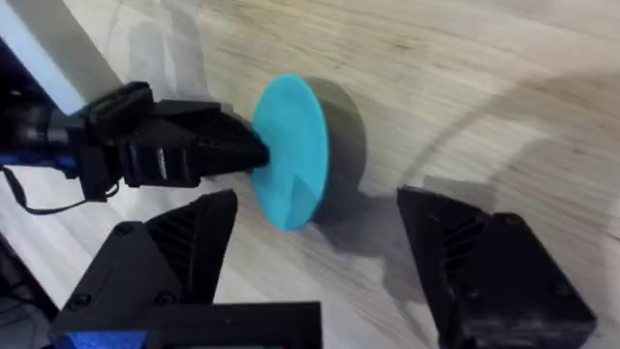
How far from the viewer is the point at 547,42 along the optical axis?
0.199 m

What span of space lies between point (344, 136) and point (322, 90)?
0.133 feet

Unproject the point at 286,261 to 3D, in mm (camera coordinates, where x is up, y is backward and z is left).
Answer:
(-79, -304, 24)

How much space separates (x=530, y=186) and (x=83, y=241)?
52.7cm

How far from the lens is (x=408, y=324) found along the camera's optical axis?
252mm

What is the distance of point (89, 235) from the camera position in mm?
473

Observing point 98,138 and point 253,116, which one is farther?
point 253,116

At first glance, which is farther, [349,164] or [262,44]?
[262,44]

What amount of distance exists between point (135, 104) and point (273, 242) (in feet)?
0.515

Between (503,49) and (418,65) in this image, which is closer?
(503,49)

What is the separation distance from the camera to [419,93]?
0.237 meters

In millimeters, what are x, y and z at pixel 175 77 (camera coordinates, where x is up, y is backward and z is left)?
(94, -361, 141)

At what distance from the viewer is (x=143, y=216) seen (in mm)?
407

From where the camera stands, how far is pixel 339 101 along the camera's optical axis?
0.268 m

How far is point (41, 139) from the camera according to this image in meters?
0.253

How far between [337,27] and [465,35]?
9.2 centimetres

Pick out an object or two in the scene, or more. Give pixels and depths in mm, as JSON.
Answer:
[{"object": "plate", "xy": [290, 150], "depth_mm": 266}]

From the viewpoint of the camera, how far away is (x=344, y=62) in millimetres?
264
